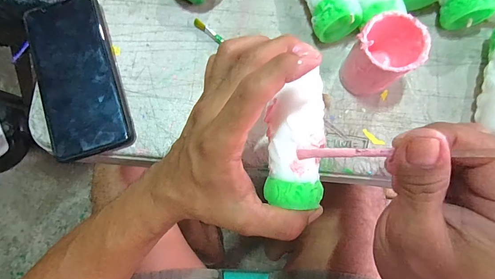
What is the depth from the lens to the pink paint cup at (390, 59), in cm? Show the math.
Edge pixels: (340, 82), (424, 25)
Actual size parallel to the image plane ≈ 8.7 cm
Apparent size = sqrt((424 - 340)^2 + (82 - 25)^2) = 102 px
Focal length ≈ 300 px
Distance from the camera = focal length * actual size / apparent size = 300 * 8.7 / 102 = 25.6 cm
